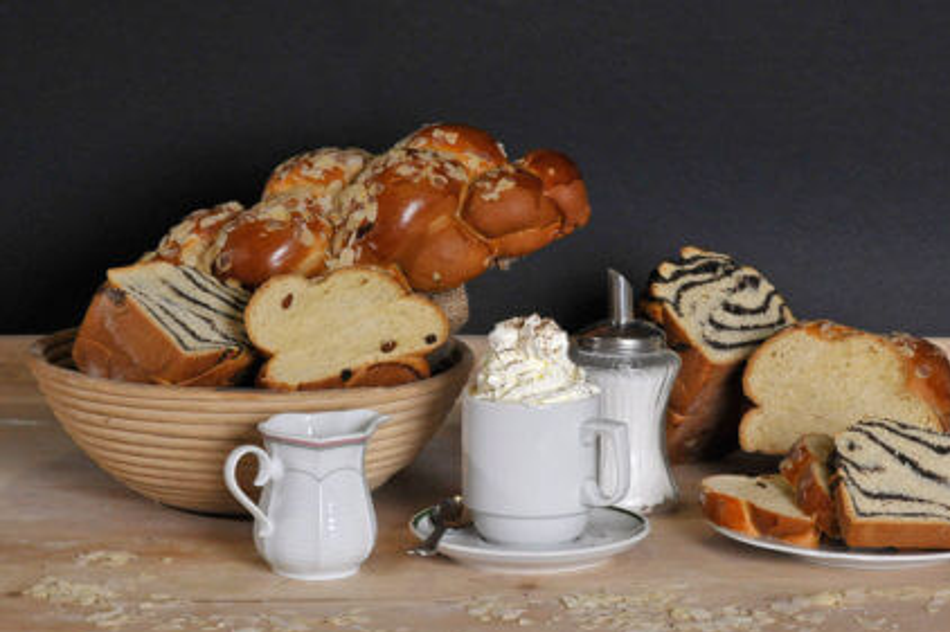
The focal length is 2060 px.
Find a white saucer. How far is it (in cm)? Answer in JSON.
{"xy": [865, 554], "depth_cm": 114.6}
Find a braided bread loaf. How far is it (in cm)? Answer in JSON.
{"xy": [392, 214], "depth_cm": 126.0}
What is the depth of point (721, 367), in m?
1.349
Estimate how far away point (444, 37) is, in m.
1.518
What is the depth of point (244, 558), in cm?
116.1
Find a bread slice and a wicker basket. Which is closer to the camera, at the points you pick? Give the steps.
Bread slice: at (840, 383), depth ~ 133.0 cm
Wicker basket: at (219, 421), depth ~ 117.2 cm
Comparison: 117.2 < 133.0
Closer: wicker basket
